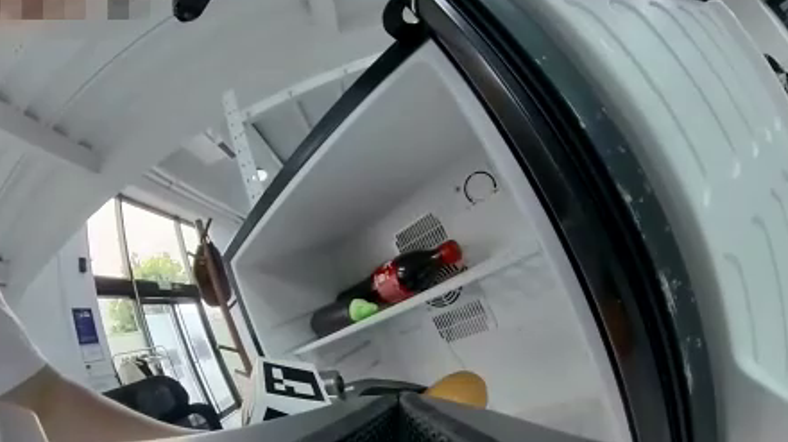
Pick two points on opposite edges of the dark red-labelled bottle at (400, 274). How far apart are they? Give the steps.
Actual span: about 5.8 cm
Endpoints: (391, 259), (413, 296)
Apparent span = sqrt((413 - 391)^2 + (296 - 259)^2) = 43 px
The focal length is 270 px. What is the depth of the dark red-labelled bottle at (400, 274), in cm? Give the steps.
Depth = focal length * actual span / apparent span = 270 * 5.8 / 43 = 36.4 cm
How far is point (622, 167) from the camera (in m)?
0.09
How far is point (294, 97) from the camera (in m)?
0.81
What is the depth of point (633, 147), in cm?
8.4
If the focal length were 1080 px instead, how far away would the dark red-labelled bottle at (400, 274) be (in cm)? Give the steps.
Depth = focal length * actual span / apparent span = 1080 * 5.8 / 43 = 145.7 cm
